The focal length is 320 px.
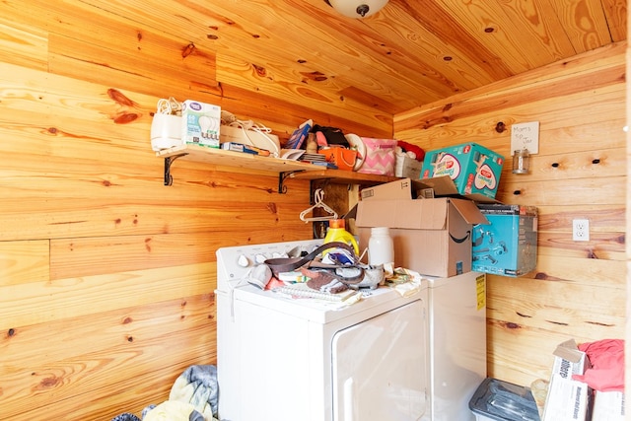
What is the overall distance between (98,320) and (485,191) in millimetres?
1776

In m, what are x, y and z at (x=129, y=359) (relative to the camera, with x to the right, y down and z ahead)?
(-0.72, 0.58, 1.25)

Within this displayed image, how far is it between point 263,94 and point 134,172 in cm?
75

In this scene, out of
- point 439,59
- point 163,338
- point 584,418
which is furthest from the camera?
point 439,59

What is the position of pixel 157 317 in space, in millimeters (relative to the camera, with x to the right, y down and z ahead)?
(-647, 440, 1321)

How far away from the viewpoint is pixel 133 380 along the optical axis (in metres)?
1.25

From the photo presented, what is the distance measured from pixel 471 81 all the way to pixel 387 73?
1.74 feet

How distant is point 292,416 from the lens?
3.25ft

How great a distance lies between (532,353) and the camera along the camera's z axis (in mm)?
1739

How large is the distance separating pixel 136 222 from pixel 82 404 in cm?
66

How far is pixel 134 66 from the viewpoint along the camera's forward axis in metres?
1.29

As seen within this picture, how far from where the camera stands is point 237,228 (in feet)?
5.14

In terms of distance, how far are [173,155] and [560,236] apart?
1.90m

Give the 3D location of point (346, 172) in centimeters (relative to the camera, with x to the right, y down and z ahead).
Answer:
(16, -20, 171)

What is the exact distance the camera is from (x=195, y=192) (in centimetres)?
144

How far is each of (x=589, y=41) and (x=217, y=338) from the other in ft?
7.08

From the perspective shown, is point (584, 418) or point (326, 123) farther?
point (326, 123)

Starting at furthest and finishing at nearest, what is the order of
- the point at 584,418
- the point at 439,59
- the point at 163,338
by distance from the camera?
1. the point at 439,59
2. the point at 163,338
3. the point at 584,418

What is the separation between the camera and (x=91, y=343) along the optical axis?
3.82ft

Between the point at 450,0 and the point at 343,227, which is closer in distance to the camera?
the point at 450,0

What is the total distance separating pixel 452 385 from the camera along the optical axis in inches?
56.4

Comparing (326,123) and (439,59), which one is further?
(326,123)

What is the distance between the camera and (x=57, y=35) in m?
1.12
